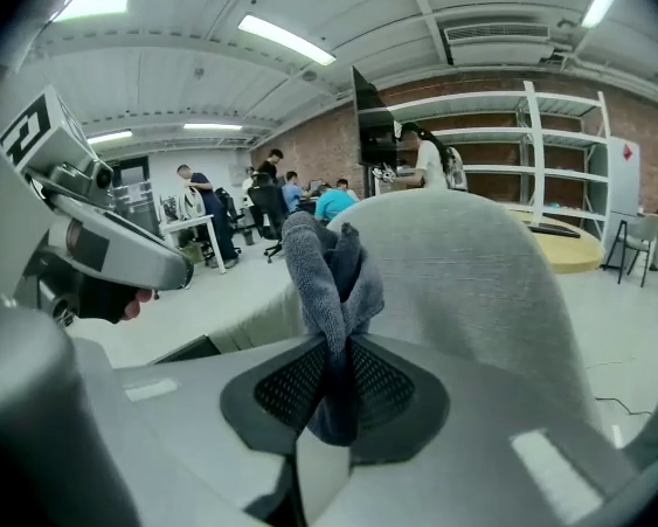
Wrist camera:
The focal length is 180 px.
Distance of point (264, 98) relative to point (497, 175)? Measure in meters. Roughly is fine. 4.0 m
Which of point (420, 263) or point (468, 265) is the shorter distance from the camera? point (468, 265)
Estimate the depth separation of point (491, 191) relative to point (282, 319). Measure in meters. Roughly is fine. 1.4 m
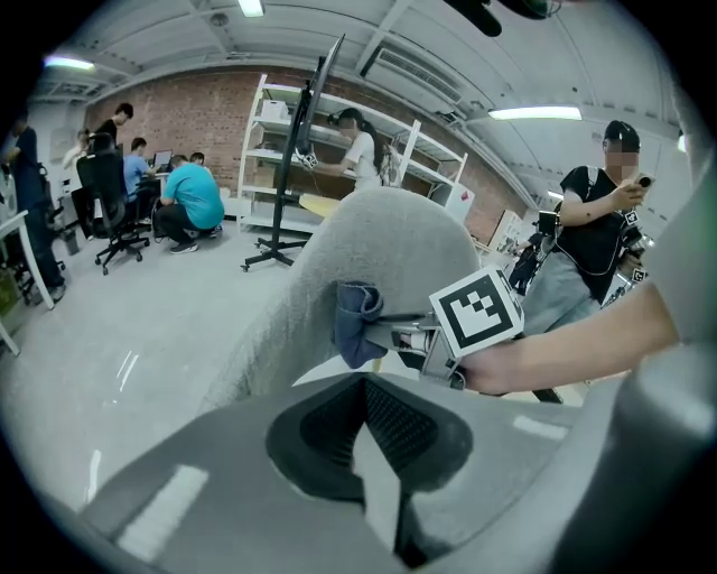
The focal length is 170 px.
Distance of the cloth @ (355, 323) relative to point (306, 266)? Measure in meters. Roughly is fine. 0.1 m
Which of point (306, 266) or the cloth @ (355, 323) is the shorter distance from the camera? point (306, 266)
Estimate the depth separation of point (474, 229) relative to point (477, 182). Measure in meters. Roughly is fine. 0.6 m
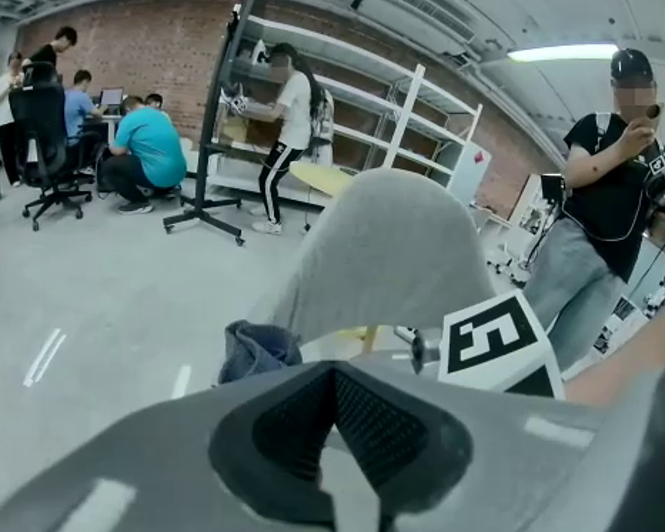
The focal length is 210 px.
Distance of point (211, 246) relative to point (263, 228)? Measure in meters. Roughly is fine. 0.5 m
Which of point (414, 214) or point (478, 121) is the shorter distance from the camera? point (414, 214)
Estimate the depth separation of point (346, 67) relative to point (263, 228). Measure in meters. Roughly is fine. 0.3 m
